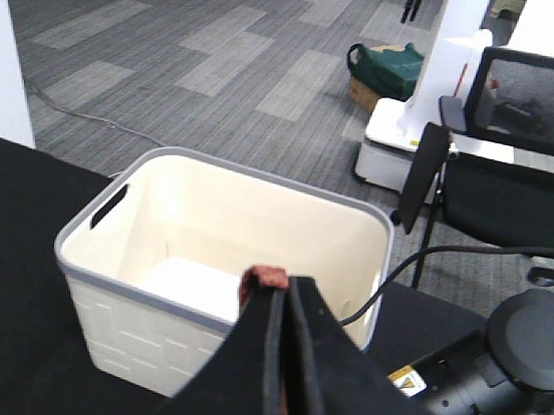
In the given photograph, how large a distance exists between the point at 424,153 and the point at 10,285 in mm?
1171

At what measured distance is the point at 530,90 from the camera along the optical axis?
158.0cm

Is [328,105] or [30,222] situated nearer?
[30,222]

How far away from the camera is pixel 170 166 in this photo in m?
0.74

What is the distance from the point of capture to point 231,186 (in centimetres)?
72.9

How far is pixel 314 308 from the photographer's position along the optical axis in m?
0.10

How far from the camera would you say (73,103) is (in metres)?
2.55

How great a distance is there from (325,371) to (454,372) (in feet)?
1.12

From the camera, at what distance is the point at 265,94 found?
2.87m

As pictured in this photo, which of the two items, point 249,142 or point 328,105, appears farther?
point 328,105

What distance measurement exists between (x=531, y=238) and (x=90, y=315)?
1.26m

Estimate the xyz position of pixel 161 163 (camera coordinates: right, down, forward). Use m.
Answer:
(-0.170, -0.064, 0.727)

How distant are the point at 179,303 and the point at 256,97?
7.968ft

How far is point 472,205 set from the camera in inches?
59.40

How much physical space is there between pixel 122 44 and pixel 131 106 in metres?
0.78

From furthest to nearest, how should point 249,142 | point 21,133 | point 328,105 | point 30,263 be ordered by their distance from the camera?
1. point 328,105
2. point 249,142
3. point 21,133
4. point 30,263

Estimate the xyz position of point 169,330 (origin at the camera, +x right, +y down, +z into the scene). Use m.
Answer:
(-0.117, 0.133, 0.549)

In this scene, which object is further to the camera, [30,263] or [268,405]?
[30,263]

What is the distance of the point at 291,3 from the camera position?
4087mm

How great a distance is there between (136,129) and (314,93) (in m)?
1.09

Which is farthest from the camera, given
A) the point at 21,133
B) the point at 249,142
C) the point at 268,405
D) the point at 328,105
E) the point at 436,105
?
the point at 328,105

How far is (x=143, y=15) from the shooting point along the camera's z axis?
351.6 cm

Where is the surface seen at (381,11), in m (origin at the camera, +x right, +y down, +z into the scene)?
(0.903, -1.690, 4.200)
